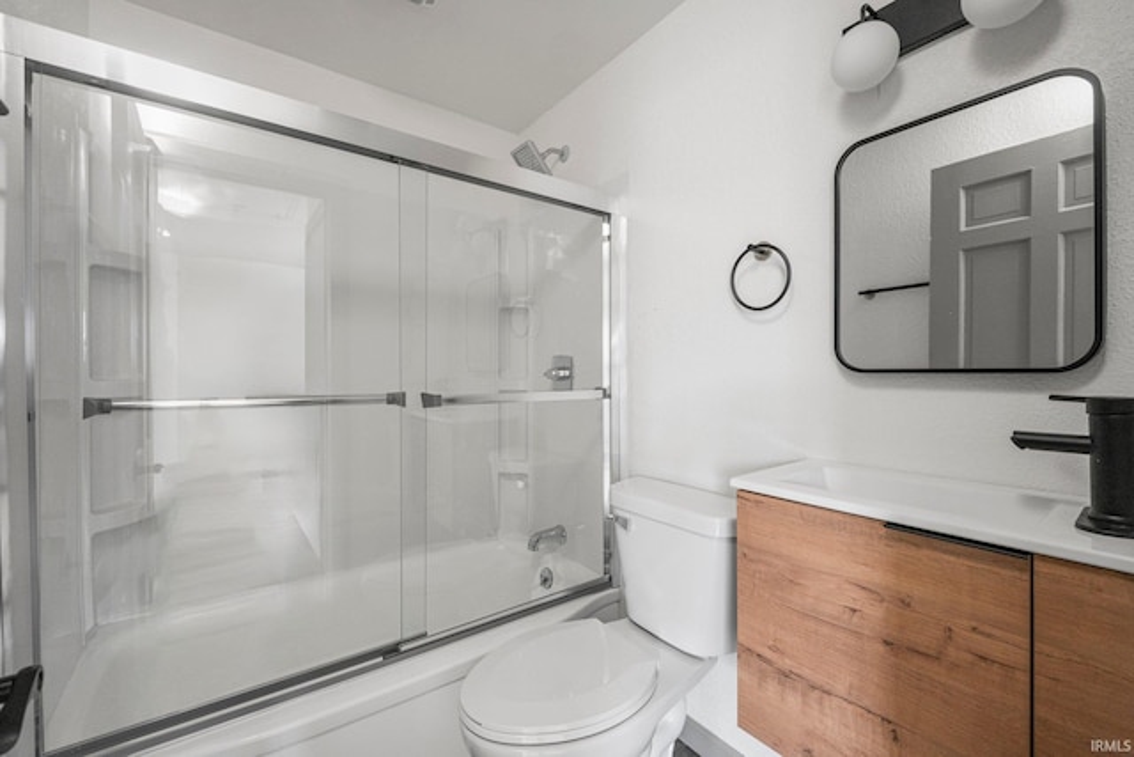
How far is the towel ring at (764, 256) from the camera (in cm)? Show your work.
Edges: (761, 241), (761, 313)
Actual size ≈ 21.2 cm
Apparent size = 313 − 241 = 72 px
Focal length ≈ 470 px
Distance from the camera = focal length × actual size ÷ apparent size = 470 × 21.2 ÷ 72 = 138.4 cm
